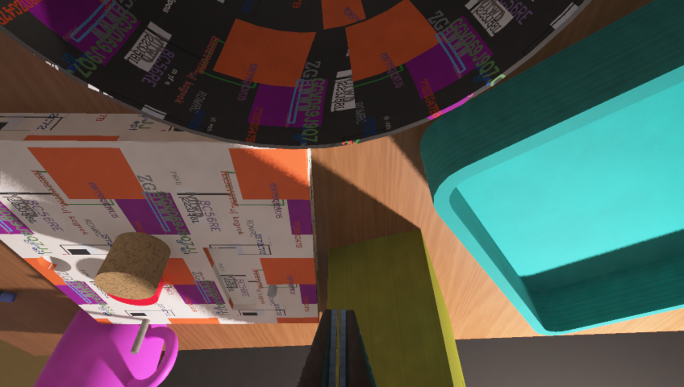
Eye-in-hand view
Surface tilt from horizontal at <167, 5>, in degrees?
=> 61
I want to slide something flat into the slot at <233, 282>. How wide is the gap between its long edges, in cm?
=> 2.0
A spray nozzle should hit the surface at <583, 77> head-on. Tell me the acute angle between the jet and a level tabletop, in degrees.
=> 0
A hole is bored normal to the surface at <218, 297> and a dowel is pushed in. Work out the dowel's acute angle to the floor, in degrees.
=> 90
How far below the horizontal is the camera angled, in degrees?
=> 43
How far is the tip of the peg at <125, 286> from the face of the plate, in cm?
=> 2.6
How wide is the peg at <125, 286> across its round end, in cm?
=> 3.1
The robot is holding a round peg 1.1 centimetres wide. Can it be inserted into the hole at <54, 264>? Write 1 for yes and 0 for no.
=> 1
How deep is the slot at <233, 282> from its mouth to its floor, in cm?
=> 0.5
